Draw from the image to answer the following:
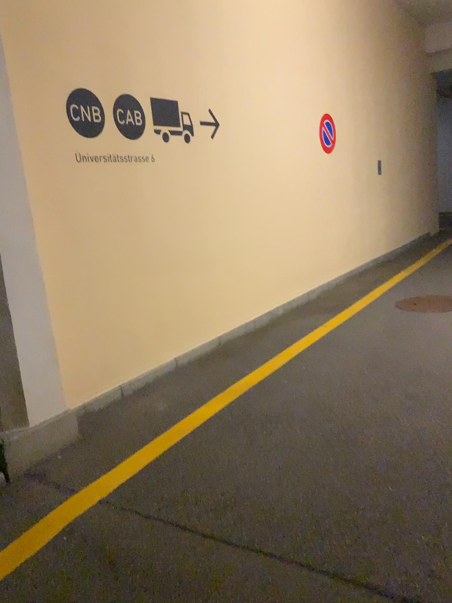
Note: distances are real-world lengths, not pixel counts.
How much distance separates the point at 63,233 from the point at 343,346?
8.22 feet

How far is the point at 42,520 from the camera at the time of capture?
238 cm

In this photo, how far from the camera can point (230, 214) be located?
192 inches

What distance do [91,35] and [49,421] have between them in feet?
8.60

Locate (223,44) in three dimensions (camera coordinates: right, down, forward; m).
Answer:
(-0.01, -2.38, 4.75)

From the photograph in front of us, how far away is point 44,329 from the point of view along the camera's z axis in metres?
2.95

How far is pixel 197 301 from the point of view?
4.55 meters

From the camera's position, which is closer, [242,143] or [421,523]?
[421,523]

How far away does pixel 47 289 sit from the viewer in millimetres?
3266

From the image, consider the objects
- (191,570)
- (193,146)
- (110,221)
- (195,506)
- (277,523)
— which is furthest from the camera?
(193,146)

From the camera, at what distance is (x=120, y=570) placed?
6.67 feet

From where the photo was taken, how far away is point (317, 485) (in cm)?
240

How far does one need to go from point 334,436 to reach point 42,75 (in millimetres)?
2839

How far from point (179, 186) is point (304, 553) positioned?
122 inches

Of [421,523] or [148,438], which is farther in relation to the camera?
[148,438]

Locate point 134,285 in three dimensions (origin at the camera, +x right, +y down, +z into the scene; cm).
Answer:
(-71, -8, 392)

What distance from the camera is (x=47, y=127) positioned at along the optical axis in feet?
10.5

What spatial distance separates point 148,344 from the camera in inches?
160

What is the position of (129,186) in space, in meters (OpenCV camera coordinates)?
(-0.73, -0.83, 3.82)

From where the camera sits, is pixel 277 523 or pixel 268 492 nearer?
pixel 277 523

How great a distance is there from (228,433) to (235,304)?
2.12 m

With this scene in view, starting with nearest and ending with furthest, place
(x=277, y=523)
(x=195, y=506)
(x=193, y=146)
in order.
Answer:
1. (x=277, y=523)
2. (x=195, y=506)
3. (x=193, y=146)

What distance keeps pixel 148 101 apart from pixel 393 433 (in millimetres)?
3002
